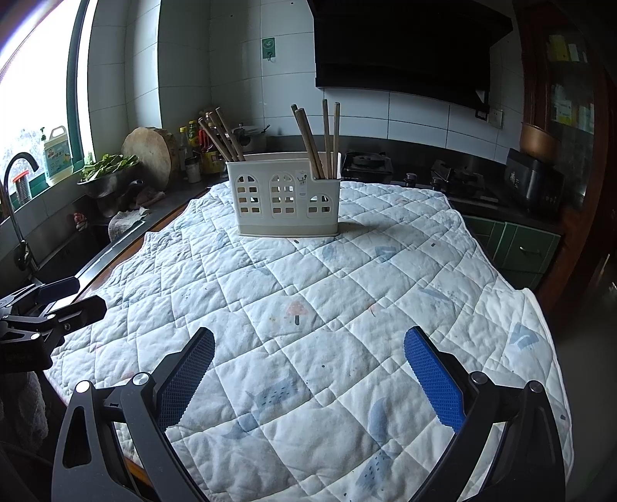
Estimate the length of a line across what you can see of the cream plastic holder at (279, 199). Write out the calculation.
Actual size ≈ 18.5 cm
Edges: (232, 196), (339, 193)
Size in pixels = √((339 - 232)² + (196 - 193)²) = 107 px
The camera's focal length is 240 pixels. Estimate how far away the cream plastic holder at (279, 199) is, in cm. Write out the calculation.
Depth = focal length · actual size / size in pixels = 240 · 18.5 / 107 = 41.5 cm
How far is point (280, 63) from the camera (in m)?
0.893
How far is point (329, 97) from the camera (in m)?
0.976
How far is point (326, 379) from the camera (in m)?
0.208
